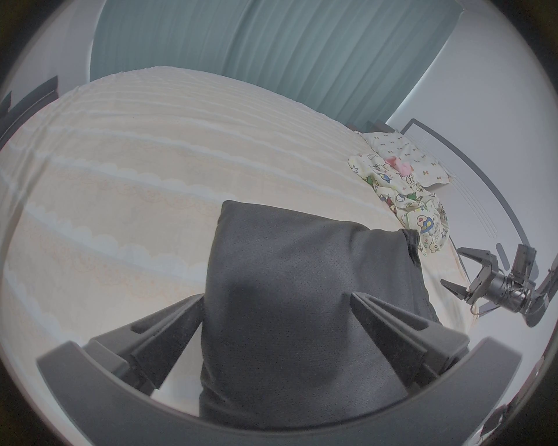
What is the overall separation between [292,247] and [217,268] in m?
0.059

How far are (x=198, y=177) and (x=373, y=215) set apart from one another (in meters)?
0.295

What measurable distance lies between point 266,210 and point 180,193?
85 mm

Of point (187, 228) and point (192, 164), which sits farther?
point (192, 164)

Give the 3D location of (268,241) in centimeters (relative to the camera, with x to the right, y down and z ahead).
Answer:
(-0.8, 1.4, 11.5)

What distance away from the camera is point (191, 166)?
0.496 feet

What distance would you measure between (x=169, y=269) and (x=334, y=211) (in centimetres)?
20.4

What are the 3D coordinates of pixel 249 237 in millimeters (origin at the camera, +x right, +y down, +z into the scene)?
(-22, 10, 111)

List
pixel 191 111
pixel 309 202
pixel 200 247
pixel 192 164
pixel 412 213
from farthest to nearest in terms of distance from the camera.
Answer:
pixel 412 213, pixel 191 111, pixel 309 202, pixel 192 164, pixel 200 247

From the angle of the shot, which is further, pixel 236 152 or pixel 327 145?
pixel 327 145

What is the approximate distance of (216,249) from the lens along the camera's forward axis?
101 millimetres

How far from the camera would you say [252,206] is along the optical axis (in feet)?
0.422

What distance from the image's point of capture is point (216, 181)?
0.154 m

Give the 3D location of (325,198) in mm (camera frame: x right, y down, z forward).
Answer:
(70, -37, 220)

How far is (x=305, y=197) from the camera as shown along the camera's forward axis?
0.200 m

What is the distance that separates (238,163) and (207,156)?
41 mm

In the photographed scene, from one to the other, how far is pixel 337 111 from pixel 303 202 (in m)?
1.576

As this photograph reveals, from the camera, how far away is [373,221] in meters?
0.247

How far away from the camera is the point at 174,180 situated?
0.132 metres

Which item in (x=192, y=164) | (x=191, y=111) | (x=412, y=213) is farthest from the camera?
(x=412, y=213)

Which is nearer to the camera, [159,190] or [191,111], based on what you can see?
[159,190]

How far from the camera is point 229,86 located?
496mm

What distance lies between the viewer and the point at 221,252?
10.0 cm
